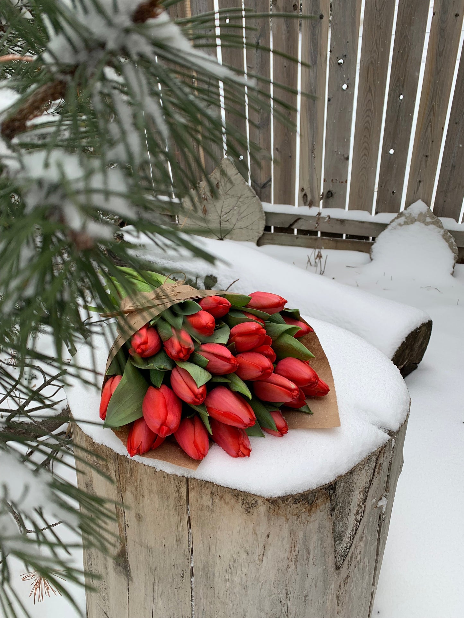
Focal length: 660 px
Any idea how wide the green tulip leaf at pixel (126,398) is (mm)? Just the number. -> 32
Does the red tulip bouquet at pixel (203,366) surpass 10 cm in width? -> Yes
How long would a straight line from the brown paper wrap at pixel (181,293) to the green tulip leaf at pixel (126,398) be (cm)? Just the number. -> 13.6
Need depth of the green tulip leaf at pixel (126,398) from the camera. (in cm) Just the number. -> 71.4
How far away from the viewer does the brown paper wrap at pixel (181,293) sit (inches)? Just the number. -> 30.0
